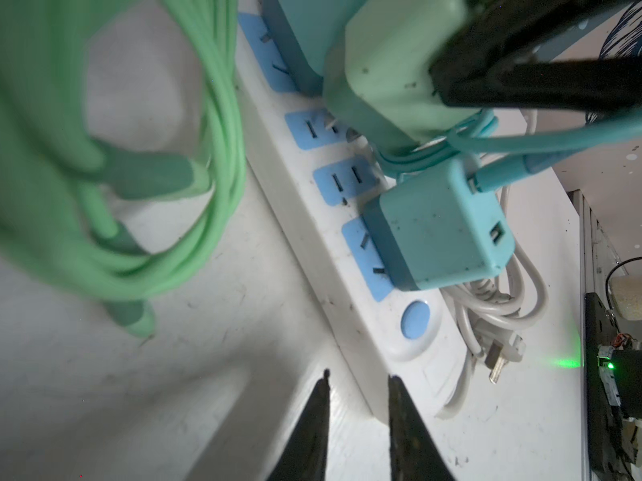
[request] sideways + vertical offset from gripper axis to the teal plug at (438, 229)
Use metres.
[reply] It's 0.028 metres to the right and 0.047 metres up.
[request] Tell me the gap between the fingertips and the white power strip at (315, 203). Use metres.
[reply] Around 0.065 metres, I'd say.
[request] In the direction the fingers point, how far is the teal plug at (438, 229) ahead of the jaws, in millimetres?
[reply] The teal plug at (438, 229): 23 millimetres.
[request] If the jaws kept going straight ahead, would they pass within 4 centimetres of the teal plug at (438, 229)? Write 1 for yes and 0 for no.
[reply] 0
